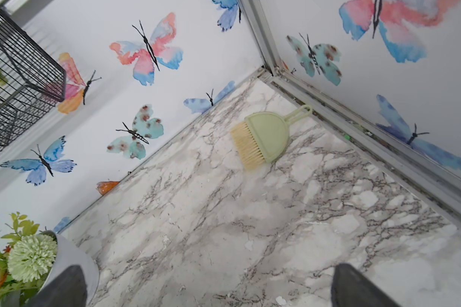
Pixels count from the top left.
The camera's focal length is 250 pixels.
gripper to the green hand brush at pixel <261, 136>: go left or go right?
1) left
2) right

2) right

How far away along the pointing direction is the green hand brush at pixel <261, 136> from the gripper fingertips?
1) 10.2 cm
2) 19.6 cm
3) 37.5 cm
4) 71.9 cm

3) 37.5 cm

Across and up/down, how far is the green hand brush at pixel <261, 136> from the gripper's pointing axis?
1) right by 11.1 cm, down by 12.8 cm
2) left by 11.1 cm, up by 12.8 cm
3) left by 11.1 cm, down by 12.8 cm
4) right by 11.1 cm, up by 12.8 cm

1) right by 11.1 cm, down by 12.8 cm

